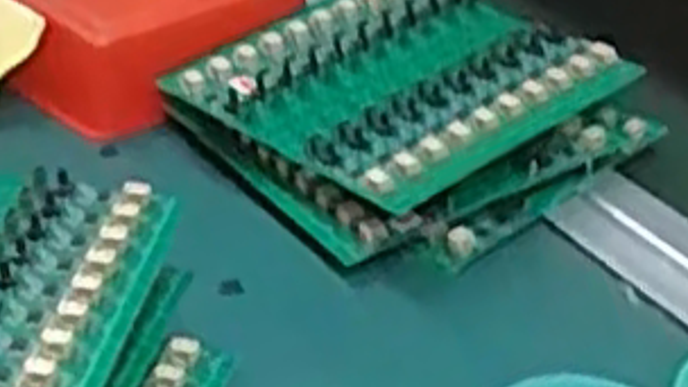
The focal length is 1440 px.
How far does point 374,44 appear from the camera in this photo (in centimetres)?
60.0

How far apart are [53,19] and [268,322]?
0.643ft

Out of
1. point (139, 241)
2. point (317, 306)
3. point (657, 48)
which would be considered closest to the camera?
point (139, 241)

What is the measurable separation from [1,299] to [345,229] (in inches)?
6.17

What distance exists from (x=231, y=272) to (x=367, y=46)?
13.5cm

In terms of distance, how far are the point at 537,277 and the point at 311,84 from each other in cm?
12.4

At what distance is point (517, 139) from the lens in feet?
1.811

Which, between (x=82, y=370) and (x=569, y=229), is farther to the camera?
(x=569, y=229)

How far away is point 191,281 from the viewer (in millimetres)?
471

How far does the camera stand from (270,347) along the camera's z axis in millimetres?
474

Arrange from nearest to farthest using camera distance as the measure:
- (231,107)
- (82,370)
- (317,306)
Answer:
(82,370)
(317,306)
(231,107)

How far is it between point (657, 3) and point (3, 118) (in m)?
0.332

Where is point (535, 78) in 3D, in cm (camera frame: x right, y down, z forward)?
(7.5, -4.5, 57.5)

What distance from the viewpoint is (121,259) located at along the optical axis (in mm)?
431

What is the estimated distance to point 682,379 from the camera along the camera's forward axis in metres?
0.462

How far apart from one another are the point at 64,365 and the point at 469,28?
29.5 centimetres

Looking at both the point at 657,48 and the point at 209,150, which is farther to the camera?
the point at 657,48

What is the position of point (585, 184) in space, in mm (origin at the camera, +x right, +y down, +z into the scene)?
(94, -3, 567)

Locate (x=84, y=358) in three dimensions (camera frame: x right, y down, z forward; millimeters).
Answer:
(-70, 45, 387)

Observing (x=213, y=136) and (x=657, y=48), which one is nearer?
(x=213, y=136)

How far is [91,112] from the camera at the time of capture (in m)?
0.633

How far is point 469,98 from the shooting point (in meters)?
0.558

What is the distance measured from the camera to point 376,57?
1.944 ft
